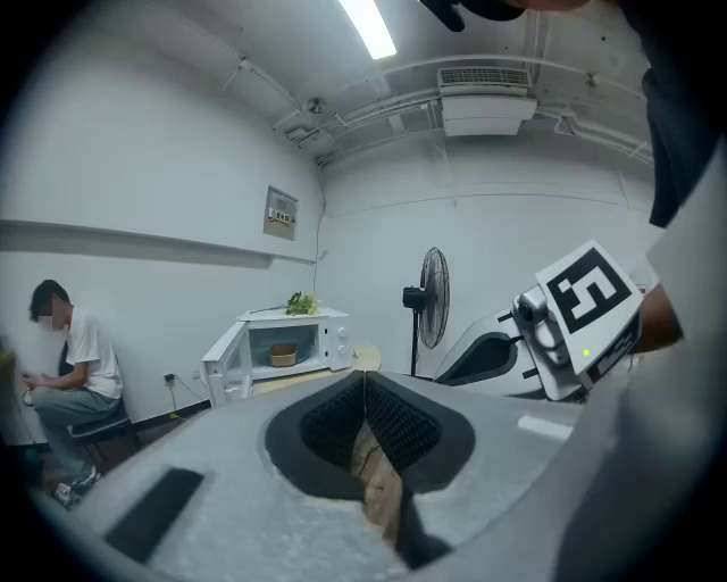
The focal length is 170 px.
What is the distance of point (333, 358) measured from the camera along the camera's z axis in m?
0.719

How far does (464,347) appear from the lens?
16.6 cm

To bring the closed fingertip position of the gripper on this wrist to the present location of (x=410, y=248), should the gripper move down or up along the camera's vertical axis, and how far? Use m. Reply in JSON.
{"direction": "up", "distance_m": 0.510}

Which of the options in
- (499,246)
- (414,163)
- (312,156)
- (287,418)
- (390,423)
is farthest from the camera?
(312,156)

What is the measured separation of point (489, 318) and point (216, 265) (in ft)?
6.100

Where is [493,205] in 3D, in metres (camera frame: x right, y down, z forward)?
(1.393, -0.905, 1.484)

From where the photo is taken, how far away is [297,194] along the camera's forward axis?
1988 millimetres

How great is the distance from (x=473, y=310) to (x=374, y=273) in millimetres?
1156

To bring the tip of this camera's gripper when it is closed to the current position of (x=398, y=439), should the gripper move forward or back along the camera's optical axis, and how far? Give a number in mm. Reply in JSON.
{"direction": "back", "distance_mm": 39}

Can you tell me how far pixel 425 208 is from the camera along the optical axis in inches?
70.86

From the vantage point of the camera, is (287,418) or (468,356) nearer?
(287,418)

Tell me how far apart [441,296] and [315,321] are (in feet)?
3.327

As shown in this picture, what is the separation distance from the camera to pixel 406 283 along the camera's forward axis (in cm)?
185.5

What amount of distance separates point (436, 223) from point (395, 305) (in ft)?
3.349

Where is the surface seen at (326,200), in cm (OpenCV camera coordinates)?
(-57.0, -134.7, 241.1)

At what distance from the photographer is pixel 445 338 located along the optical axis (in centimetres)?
165.3

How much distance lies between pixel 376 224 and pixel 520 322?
209.3cm

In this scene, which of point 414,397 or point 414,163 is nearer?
point 414,397

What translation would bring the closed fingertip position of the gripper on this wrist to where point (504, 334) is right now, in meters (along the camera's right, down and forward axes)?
(0.130, -0.008, 0.028)

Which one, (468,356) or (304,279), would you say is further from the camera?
(304,279)

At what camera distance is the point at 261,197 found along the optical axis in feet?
5.040

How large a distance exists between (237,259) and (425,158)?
245.1 cm

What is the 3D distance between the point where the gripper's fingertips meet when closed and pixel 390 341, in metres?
1.890

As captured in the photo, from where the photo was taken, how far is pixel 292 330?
840 millimetres

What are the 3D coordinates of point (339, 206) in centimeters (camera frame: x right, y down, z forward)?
(-35.9, -118.8, 230.6)

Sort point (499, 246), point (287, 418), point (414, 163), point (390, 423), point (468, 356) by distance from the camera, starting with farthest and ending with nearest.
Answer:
point (414, 163) > point (499, 246) > point (468, 356) > point (390, 423) > point (287, 418)

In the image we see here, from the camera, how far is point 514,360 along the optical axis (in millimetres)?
119
